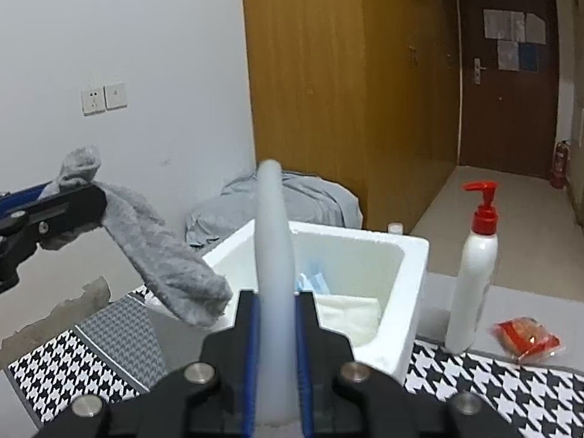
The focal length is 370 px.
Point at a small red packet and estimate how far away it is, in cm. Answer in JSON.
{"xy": [522, 338], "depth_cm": 34.1}
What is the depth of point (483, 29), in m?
2.889
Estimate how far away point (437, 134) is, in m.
2.535
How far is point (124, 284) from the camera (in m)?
1.307
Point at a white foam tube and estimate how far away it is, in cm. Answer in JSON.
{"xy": [279, 406], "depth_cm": 9.7}
